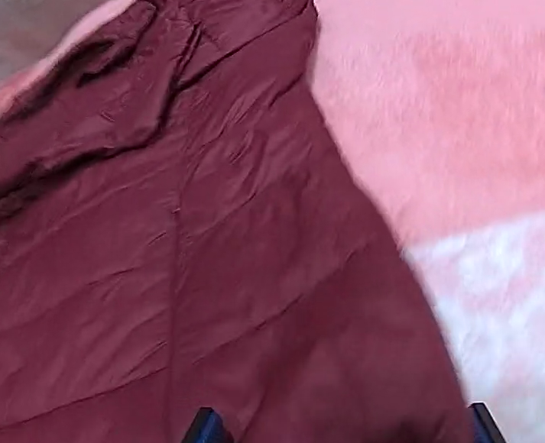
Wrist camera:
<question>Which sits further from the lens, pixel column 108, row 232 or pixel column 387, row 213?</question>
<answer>pixel column 108, row 232</answer>
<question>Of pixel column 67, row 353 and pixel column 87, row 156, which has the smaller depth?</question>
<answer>pixel column 67, row 353</answer>
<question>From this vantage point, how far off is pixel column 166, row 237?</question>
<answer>213 millimeters</answer>
